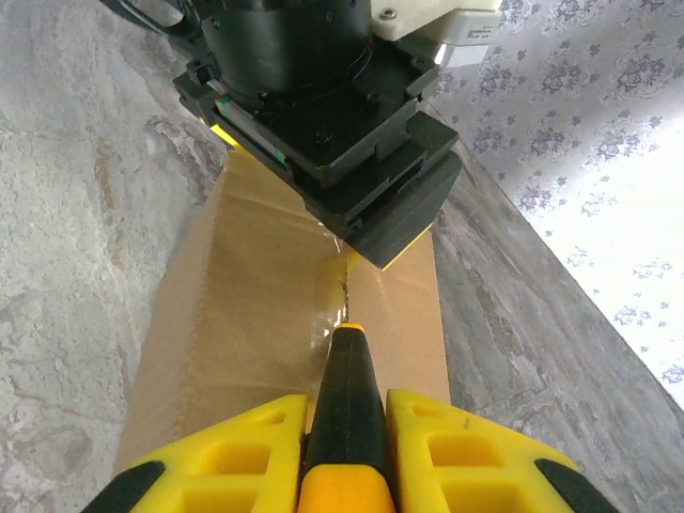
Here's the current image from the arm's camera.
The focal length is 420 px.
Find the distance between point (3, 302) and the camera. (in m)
0.270 meters or so.
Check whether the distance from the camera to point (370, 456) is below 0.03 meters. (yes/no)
no
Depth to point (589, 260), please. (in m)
The depth is 0.633 meters.
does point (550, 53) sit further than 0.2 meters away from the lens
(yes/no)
yes
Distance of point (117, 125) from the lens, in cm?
Point (117, 125) sits about 36.9 centimeters away.
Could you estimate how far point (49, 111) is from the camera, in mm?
I'd estimate 343 millimeters.
